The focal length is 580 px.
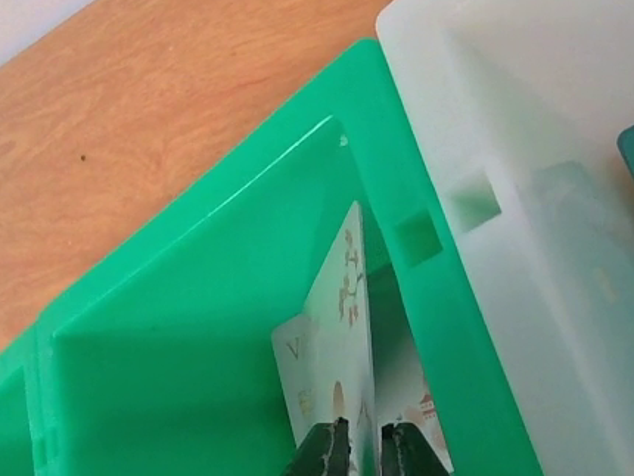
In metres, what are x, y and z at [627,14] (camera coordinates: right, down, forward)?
(0.047, -0.034, 0.085)

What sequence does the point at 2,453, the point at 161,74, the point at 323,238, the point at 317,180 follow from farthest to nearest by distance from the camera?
the point at 161,74 > the point at 2,453 > the point at 323,238 > the point at 317,180

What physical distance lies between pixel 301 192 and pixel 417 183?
0.037m

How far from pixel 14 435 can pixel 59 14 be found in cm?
26.5

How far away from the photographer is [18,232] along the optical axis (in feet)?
1.280

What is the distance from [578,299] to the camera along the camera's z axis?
0.065 meters

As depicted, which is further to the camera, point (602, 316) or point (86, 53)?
point (86, 53)

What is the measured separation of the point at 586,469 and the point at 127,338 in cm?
12.7

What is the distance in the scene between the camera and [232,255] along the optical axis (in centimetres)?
13.1

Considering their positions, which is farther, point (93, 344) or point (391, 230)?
point (93, 344)

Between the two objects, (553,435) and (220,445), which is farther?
(220,445)

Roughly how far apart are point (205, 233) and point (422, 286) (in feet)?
0.186

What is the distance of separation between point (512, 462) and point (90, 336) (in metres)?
0.120

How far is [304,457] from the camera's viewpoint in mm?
78

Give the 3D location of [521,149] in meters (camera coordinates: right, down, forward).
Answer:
(0.028, -0.012, 0.077)

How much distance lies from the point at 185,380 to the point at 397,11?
0.121m

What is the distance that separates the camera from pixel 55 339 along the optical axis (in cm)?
14.8

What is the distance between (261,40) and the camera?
0.240 m

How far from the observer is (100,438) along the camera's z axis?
0.144 metres

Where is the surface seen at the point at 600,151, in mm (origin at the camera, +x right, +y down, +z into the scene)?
(60, -18, 118)

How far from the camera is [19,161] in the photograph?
1.321ft

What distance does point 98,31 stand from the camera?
1.132ft

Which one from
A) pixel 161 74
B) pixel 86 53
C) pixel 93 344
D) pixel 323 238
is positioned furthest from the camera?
pixel 86 53
